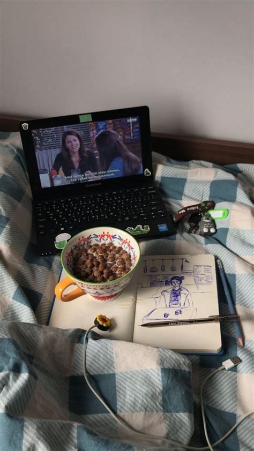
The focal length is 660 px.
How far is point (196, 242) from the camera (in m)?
1.146
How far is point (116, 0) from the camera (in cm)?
119.6
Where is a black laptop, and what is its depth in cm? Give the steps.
Pixel: (92, 176)
Edges: (22, 144), (169, 215)
Size in pixels = √((169 - 22)² + (215 - 144)²) = 163 px
True size ≈ 29.4 cm
Depth = focal length × true size / size in pixels = 660 × 29.4 / 163 = 119.0 cm
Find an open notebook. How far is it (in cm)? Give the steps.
Pixel: (156, 303)
Edges: (50, 316), (217, 299)
Size in pixels = √((217 - 50)² + (316 - 299)²) = 168 px
True size ≈ 26.3 cm
Depth = focal length × true size / size in pixels = 660 × 26.3 / 168 = 103.3 cm
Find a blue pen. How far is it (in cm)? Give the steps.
Pixel: (230, 302)
Edges: (217, 258), (243, 345)
Size in pixels = √((243 - 217)² + (345 - 258)²) = 91 px
True size ≈ 14.1 cm
Depth = focal length × true size / size in pixels = 660 × 14.1 / 91 = 102.3 cm
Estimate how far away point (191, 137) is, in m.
1.343
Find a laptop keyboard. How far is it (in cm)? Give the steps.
Pixel: (98, 209)
Edges: (36, 218), (162, 201)
Size in pixels = √((162 - 36)² + (218 - 201)²) = 127 px
True size ≈ 22.8 cm
Depth = focal length × true size / size in pixels = 660 × 22.8 / 127 = 118.5 cm
